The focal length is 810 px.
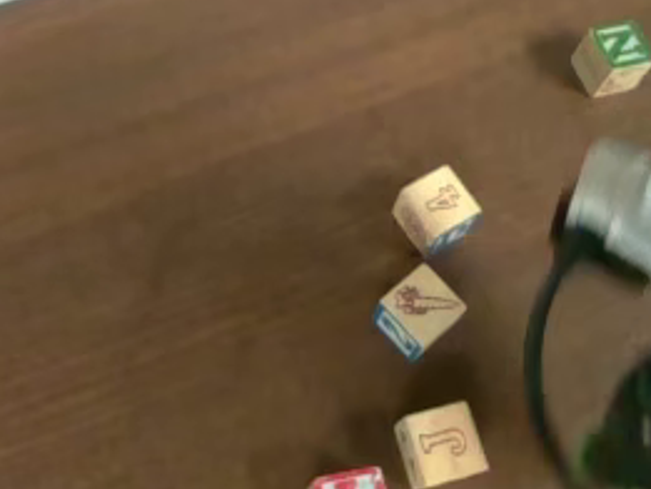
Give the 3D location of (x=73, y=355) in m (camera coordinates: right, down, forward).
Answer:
(-0.122, 0.053, 0.394)

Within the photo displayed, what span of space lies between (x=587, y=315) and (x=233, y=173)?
0.201 meters

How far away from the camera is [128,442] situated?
1.255 feet

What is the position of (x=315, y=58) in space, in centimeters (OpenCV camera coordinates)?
(-0.6, -11.0, 47.3)

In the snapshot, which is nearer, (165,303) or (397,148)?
(165,303)

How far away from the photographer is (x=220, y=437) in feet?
1.270

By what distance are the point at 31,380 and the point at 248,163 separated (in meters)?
0.156

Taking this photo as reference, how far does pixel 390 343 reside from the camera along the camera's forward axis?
1.351 feet

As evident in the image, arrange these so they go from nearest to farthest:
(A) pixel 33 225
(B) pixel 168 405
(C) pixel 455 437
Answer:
(C) pixel 455 437 → (B) pixel 168 405 → (A) pixel 33 225

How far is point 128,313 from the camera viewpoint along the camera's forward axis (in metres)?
0.405

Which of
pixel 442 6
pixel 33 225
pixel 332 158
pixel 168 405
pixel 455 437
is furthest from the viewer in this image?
pixel 442 6

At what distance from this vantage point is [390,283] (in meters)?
0.424

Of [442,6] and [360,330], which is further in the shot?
[442,6]

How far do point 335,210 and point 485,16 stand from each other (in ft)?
0.547

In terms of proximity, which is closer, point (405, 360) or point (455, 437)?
point (455, 437)

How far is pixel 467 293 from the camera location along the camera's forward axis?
427 millimetres

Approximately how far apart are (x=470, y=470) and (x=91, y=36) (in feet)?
1.031

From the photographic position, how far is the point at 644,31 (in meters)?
0.504

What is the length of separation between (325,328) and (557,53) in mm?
227

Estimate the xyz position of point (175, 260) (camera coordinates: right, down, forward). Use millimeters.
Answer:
(-77, 8, 417)

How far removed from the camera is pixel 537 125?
0.470 meters

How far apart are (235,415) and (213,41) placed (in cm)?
21.7

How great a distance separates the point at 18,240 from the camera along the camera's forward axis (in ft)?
1.356
